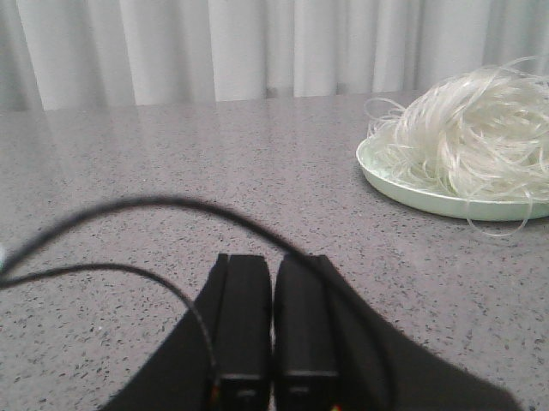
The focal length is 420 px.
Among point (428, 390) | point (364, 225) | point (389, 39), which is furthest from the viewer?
point (389, 39)

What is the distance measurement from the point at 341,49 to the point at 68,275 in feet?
1.857

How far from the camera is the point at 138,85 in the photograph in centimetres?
68.2

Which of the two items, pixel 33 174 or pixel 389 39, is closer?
pixel 33 174

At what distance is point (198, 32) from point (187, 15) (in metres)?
0.030

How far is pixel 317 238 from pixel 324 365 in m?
0.210

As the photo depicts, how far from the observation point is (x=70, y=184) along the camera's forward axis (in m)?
0.403

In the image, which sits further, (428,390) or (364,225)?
(364,225)

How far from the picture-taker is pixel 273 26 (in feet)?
2.220

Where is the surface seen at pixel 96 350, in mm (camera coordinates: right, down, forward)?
(-87, 80, 206)

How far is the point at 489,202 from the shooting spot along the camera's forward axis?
0.281 m

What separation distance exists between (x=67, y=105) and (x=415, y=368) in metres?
0.751

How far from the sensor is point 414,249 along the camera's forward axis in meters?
0.270

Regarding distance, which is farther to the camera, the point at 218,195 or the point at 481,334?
the point at 218,195

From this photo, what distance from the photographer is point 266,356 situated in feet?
0.254

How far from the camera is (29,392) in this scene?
7.29 inches

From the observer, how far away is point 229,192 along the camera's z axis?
0.366 meters

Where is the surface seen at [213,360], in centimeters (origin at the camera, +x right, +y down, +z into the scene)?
(-1.1, 3.0, 7.3)

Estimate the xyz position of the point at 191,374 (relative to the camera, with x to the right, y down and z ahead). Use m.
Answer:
(-0.013, 0.030, 0.067)

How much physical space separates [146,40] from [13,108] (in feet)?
0.858

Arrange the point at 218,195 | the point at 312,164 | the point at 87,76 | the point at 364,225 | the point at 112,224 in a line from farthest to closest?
the point at 87,76 > the point at 312,164 > the point at 218,195 > the point at 112,224 > the point at 364,225

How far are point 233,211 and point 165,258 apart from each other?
0.067 m

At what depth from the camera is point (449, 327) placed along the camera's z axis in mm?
207
